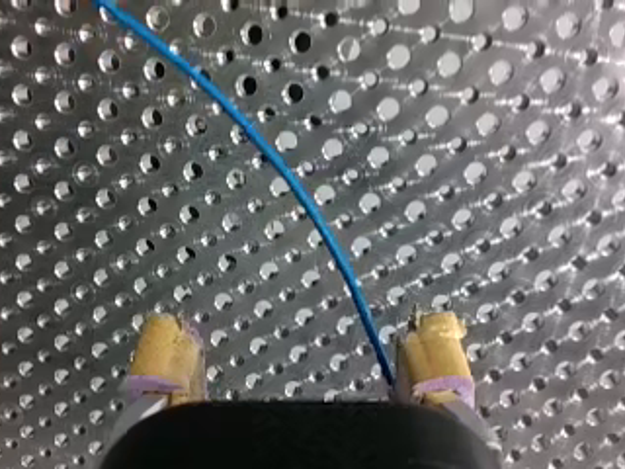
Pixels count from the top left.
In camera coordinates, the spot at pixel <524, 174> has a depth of 24.4 cm.
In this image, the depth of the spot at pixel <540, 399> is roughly 27.2 cm.
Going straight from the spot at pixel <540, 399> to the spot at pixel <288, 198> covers 14.8 cm.
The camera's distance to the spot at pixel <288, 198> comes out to 25.8 cm.
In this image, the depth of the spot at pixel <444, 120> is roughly 24.1 cm.
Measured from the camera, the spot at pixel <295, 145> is 25.0 cm away.
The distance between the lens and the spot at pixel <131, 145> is 25.9 cm.
